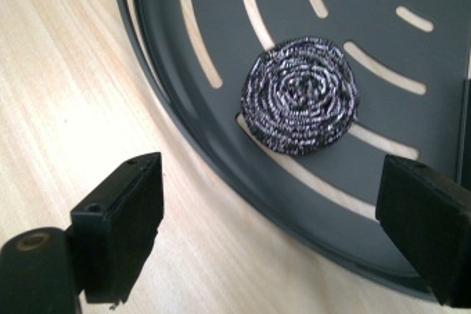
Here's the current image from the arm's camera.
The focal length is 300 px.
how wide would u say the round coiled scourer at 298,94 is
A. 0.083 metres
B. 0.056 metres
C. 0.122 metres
B.
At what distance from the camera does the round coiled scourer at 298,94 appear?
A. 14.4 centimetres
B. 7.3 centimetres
A.
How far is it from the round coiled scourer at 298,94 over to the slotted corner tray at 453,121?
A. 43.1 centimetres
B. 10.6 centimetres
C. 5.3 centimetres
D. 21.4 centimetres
B.
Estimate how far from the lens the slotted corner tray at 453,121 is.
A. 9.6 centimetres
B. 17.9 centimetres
B.
